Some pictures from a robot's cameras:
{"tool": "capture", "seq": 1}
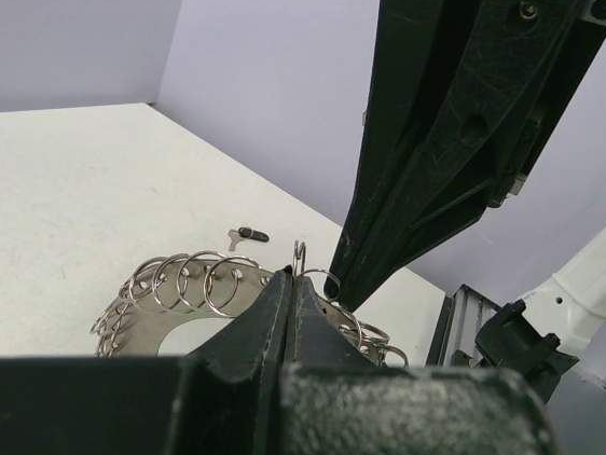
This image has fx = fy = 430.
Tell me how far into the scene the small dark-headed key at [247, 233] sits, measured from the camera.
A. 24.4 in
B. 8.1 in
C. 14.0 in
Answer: A. 24.4 in
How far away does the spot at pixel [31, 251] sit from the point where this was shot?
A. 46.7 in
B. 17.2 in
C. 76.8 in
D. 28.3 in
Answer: B. 17.2 in
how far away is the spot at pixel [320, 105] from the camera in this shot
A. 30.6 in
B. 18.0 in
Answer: A. 30.6 in
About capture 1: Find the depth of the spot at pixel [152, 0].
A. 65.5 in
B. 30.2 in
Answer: B. 30.2 in
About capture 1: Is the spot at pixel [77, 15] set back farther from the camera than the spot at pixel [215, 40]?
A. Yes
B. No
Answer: B. No
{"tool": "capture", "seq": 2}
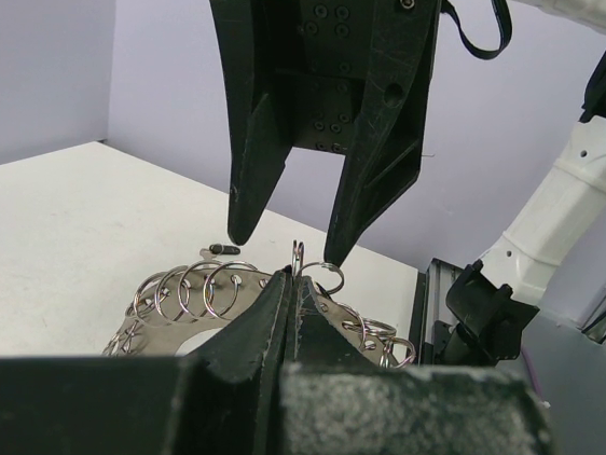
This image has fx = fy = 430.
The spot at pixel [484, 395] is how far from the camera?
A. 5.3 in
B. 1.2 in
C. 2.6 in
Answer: B. 1.2 in
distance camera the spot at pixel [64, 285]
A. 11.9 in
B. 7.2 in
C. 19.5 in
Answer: C. 19.5 in
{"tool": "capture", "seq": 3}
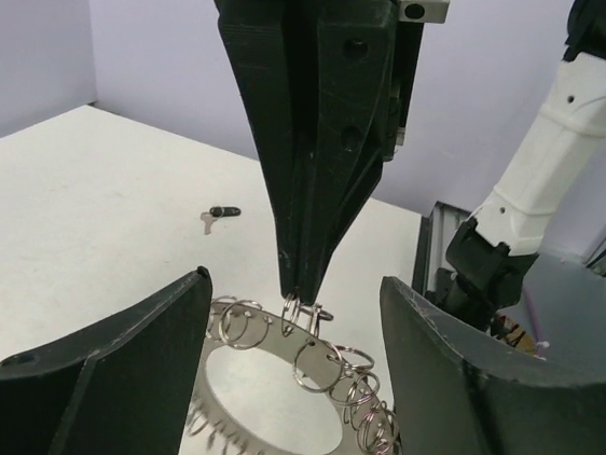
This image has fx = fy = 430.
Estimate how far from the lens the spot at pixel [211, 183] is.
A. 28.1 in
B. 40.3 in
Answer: A. 28.1 in
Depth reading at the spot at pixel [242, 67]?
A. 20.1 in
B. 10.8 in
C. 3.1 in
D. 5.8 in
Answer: D. 5.8 in
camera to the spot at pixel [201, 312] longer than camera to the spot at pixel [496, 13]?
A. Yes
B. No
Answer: B. No
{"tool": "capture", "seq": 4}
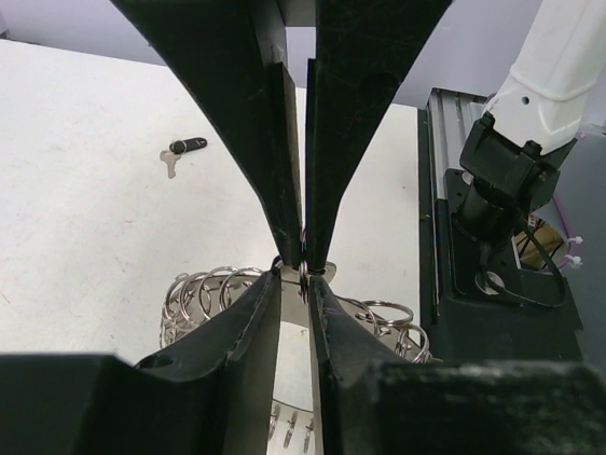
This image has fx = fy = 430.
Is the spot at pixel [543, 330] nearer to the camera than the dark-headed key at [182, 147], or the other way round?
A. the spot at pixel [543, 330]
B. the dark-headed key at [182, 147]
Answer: A. the spot at pixel [543, 330]
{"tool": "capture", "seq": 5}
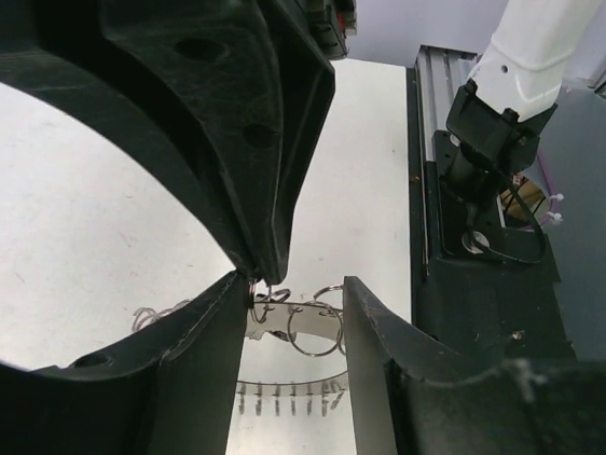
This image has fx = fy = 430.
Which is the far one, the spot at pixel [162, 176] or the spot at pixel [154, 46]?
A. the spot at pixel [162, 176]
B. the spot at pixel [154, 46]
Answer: A. the spot at pixel [162, 176]
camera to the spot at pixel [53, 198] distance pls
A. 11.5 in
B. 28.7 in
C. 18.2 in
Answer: C. 18.2 in
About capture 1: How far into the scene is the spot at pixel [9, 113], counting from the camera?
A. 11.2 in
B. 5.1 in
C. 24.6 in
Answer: C. 24.6 in
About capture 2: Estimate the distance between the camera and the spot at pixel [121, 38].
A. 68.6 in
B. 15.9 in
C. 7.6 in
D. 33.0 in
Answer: D. 33.0 in
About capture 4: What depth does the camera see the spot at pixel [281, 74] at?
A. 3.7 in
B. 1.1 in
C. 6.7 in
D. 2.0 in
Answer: A. 3.7 in
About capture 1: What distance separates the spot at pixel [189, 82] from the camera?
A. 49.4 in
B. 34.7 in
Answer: B. 34.7 in
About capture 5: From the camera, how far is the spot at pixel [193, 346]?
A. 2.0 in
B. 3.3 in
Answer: B. 3.3 in
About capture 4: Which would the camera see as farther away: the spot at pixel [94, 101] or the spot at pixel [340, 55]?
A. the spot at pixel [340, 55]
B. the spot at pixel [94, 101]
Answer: B. the spot at pixel [94, 101]
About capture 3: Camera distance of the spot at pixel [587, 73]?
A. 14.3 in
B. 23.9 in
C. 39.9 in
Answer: A. 14.3 in
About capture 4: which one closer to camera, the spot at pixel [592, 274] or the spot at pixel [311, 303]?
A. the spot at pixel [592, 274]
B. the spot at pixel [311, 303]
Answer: B. the spot at pixel [311, 303]
